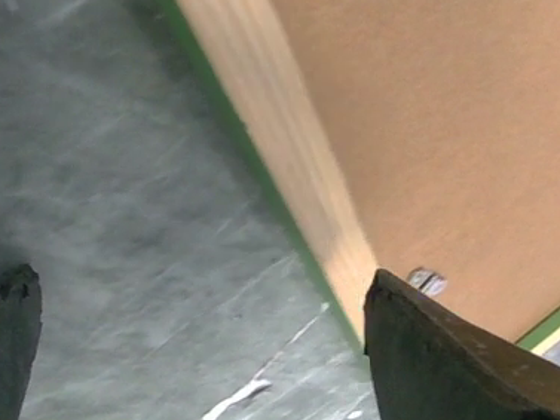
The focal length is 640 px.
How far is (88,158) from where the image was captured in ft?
0.445

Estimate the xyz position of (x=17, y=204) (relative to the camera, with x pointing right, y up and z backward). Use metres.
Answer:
(-0.056, 0.001, -0.133)

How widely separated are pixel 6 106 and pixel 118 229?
0.145ft

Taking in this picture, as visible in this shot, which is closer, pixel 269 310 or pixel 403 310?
pixel 403 310

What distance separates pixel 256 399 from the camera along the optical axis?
0.238 metres

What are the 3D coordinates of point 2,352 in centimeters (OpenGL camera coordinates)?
(-5.2, -2.7, -11.6)

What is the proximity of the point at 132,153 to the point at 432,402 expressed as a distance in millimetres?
82

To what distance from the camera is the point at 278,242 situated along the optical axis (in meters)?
0.189

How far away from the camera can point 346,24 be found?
140 mm

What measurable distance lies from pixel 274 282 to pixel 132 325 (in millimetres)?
46

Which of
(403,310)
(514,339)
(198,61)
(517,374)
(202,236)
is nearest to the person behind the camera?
(517,374)

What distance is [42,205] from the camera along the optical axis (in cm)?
13.7

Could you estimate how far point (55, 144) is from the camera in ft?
0.426

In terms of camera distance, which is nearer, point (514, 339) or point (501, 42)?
point (501, 42)

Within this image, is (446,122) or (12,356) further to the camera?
(446,122)

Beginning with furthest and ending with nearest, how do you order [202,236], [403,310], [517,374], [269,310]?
[269,310], [202,236], [403,310], [517,374]

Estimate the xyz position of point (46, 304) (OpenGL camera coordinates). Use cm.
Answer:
(-5.8, -2.4, -15.5)

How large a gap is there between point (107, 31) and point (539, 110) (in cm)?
13.8

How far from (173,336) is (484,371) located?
120 mm

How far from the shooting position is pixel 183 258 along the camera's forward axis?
0.172 m

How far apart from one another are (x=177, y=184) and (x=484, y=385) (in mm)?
93

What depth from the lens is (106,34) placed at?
0.398 feet

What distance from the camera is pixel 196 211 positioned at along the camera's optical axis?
164 mm
